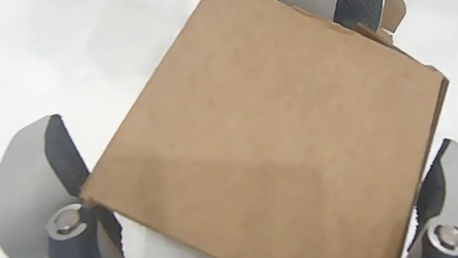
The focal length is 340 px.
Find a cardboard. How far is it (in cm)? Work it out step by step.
Position in the image: (272, 145)
Edge pixels: (149, 80), (414, 201)
Size in the image = sqrt((414 - 149)**2 + (201 - 80)**2) = 291 px
Physical size ~ 8.5 cm
Depth = focal length * physical size / size in the image = 340 * 8.5 / 291 = 9.9 cm
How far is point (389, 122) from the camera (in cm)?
10.4
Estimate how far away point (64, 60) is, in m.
0.181
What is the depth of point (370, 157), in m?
0.100
